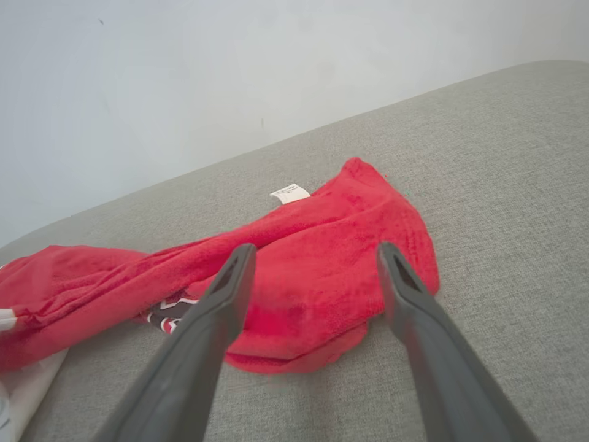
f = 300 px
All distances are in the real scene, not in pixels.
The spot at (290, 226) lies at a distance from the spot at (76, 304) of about 14.1 cm.
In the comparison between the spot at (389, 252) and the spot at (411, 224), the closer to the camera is the spot at (389, 252).
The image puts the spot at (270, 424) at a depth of 14.2 cm.
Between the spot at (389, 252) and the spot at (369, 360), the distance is 7.6 cm.
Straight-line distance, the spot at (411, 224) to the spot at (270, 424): 14.1 cm.
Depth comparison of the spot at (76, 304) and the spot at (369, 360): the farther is the spot at (76, 304).
